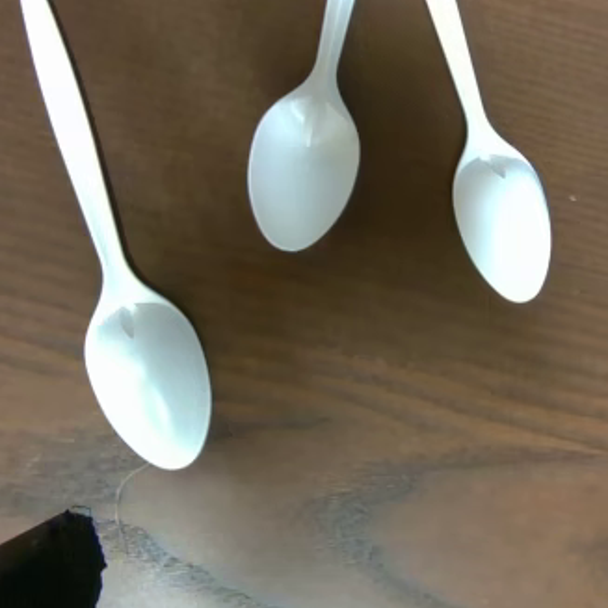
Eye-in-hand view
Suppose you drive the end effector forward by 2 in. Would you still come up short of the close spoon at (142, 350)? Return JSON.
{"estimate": true}
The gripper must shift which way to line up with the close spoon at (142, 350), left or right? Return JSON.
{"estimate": "left"}
